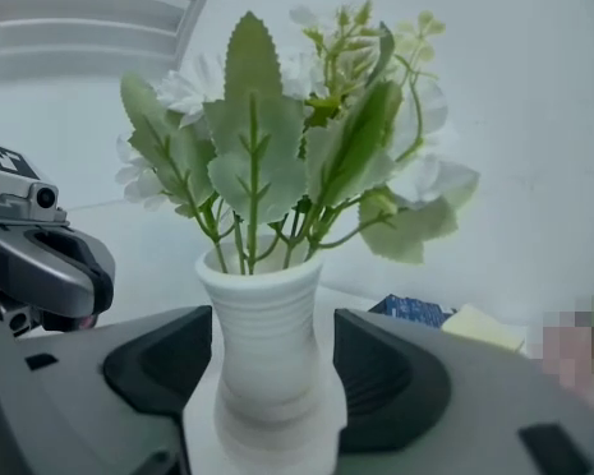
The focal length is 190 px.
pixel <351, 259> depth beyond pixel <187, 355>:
0.372 meters
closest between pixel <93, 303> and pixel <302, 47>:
Pixel <93, 303>
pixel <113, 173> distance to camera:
0.428 meters
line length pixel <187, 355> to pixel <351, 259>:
0.410 meters
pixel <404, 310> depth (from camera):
0.294 meters
